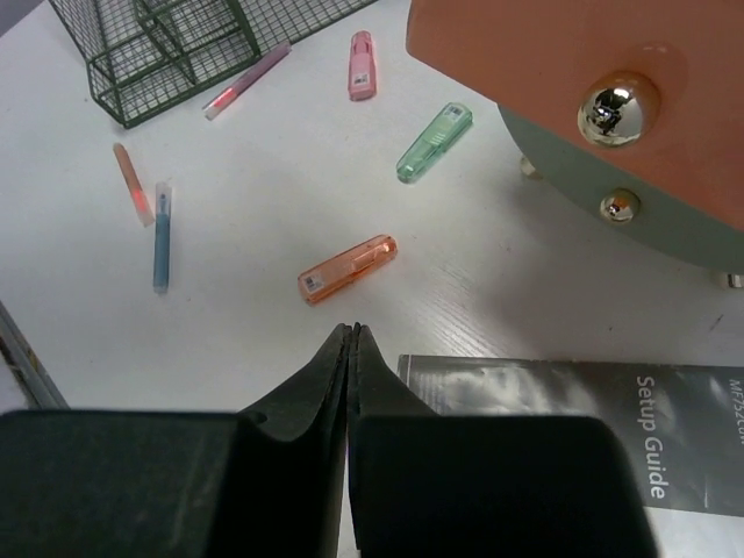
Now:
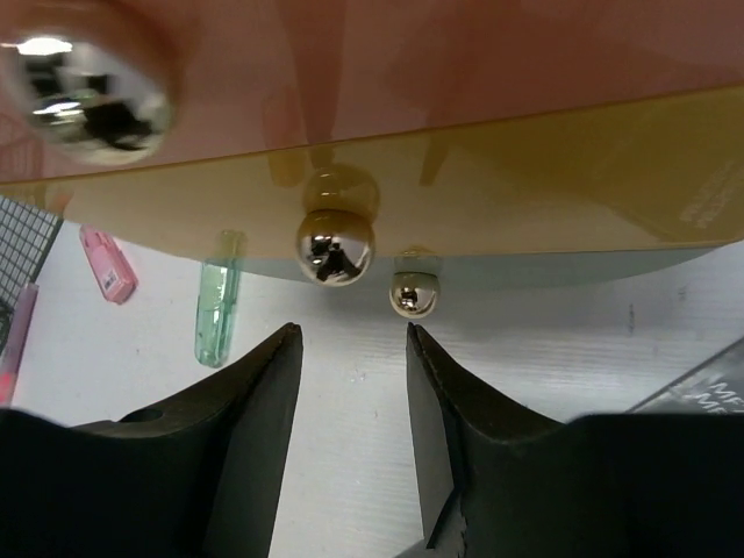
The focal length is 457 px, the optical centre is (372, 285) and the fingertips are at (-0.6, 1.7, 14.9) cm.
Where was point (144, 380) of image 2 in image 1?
[341, 158]
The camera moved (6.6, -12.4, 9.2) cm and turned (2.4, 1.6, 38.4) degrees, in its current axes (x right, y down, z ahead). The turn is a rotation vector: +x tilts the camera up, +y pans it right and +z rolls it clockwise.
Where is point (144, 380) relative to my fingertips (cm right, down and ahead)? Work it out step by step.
Match in image 1: (341, 158)
Lens distortion: small
Without the rotation = (341, 158) rotated by (-2.4, -1.6, -38.4) degrees = (264, 227)
Shift in y = 227 - 380 = -153 px
Pixels from centre = 227 - 285 = -58 px
Depth = (focal length * move down - pixels from centre * move ahead) / shift = (457 * (-12.4) - (-58) * 9.2) / (-153) = (-5666.8 - (-533.6)) / (-153) = -5133.2 / (-153) = 33.6 cm
Right of the camera ~ -16.9 cm
Down from the camera ~ 7.1 cm
From the fingertips = (right, down, depth) - fingertips = (-16.9, 7.1, 33.6) - (-0.6, 1.7, 14.9) = (-16.3, 5.4, 18.7) cm
Between the fingers? no
